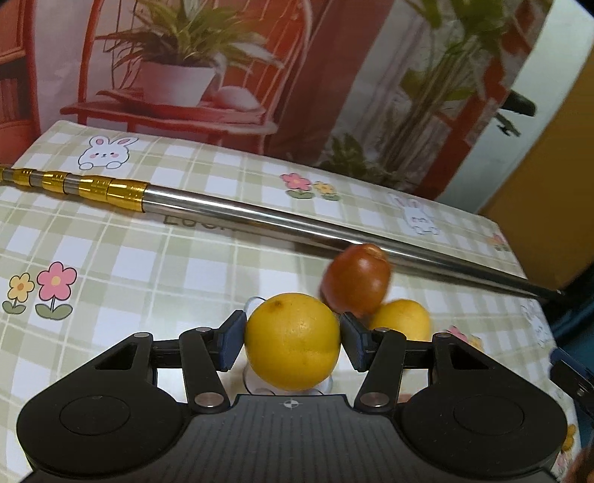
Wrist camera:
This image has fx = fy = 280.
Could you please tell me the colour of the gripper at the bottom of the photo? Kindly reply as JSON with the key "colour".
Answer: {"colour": "black"}
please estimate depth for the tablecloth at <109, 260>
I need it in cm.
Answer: Roughly 20 centimetres.
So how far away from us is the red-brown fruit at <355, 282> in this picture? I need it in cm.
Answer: Roughly 22 centimetres.
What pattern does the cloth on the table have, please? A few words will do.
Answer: Checks with flowers and rabbits
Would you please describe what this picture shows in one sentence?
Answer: A gripper holds a round fruit above a covered table, with more fruit and a long metal pole lying behind it and a picture of a potted plant on a chair in the background.
